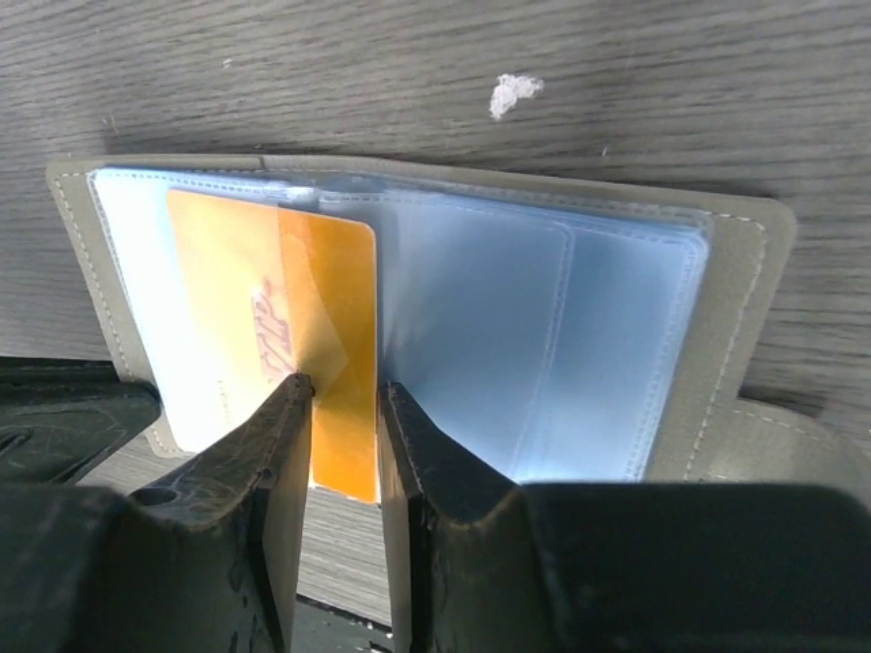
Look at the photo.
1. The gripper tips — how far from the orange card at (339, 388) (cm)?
0.2 centimetres
